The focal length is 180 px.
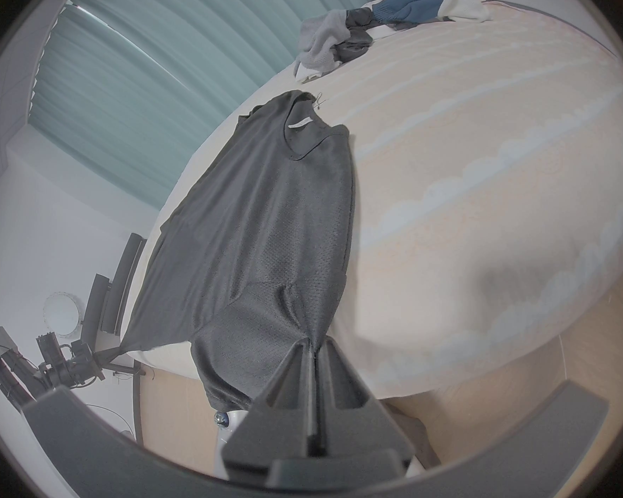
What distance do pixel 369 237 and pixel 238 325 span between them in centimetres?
10.9

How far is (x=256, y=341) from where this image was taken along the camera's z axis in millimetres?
110

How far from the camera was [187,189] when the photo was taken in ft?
1.759

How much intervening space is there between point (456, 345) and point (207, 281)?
0.688ft

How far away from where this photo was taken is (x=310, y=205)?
0.134 meters

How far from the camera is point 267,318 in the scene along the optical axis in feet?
0.358

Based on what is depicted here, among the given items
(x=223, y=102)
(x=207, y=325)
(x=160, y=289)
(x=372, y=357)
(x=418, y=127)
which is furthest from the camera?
(x=223, y=102)

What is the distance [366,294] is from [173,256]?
342 millimetres

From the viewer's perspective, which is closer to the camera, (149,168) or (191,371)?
(191,371)

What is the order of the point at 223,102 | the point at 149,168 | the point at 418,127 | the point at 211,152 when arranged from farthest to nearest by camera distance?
the point at 149,168
the point at 223,102
the point at 211,152
the point at 418,127

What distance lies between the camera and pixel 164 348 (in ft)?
0.683

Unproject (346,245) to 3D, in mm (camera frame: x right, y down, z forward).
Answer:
(21, -2, 108)

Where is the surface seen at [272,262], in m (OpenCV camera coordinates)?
(-0.028, 0.010, 0.128)

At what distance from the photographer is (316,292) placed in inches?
3.90

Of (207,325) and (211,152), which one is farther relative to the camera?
(211,152)

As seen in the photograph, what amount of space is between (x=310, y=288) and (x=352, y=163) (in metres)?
0.105

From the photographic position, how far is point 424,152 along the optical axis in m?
0.103

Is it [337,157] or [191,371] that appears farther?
[191,371]

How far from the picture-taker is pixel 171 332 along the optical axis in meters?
0.190

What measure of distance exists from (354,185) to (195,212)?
11.97 inches

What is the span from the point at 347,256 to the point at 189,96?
6.163ft

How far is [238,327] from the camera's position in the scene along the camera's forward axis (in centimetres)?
12.2

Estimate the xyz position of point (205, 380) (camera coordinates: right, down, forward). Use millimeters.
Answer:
(-96, 119, 128)
